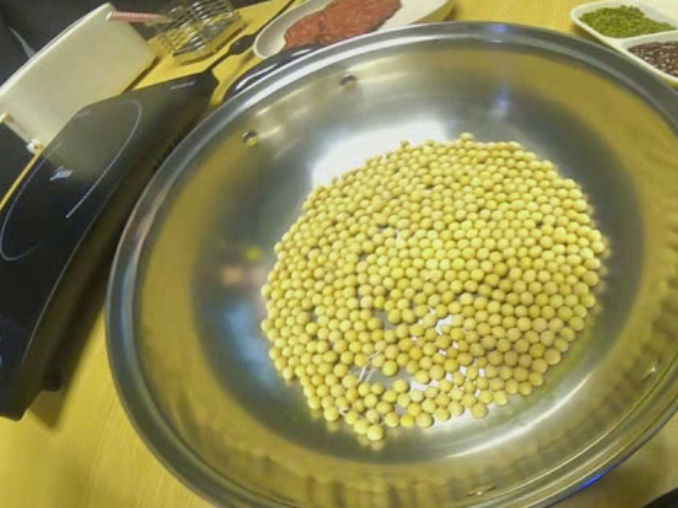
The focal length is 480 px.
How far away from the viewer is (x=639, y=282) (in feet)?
0.48

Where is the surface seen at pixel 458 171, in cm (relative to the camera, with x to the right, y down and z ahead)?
(5.7, -4.8, 22.5)

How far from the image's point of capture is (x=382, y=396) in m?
0.18

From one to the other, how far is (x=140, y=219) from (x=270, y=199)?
72 millimetres

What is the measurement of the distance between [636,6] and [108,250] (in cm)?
49.7

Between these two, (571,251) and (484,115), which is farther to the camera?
(484,115)

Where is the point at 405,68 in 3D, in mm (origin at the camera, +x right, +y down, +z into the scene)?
(30, -116, 235)

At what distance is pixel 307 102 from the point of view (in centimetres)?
25.1

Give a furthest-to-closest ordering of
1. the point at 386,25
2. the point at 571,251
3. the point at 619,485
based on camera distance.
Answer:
the point at 386,25 → the point at 571,251 → the point at 619,485

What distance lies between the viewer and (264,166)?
25.6cm

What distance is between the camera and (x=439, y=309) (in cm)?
19.0

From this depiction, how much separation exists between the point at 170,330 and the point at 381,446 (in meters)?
0.11

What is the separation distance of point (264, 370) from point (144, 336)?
0.06 meters

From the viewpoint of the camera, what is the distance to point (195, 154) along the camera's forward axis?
0.24 metres

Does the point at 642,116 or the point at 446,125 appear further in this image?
the point at 446,125

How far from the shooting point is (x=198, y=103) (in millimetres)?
375

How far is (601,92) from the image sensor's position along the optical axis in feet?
0.57

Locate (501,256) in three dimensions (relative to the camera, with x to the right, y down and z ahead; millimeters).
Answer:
(69, 0, 191)

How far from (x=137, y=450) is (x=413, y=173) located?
241 mm

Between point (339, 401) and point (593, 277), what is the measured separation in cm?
12.0

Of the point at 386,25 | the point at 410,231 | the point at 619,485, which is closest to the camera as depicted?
the point at 619,485

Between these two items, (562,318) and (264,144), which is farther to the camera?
(264,144)

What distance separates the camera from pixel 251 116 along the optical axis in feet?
0.82
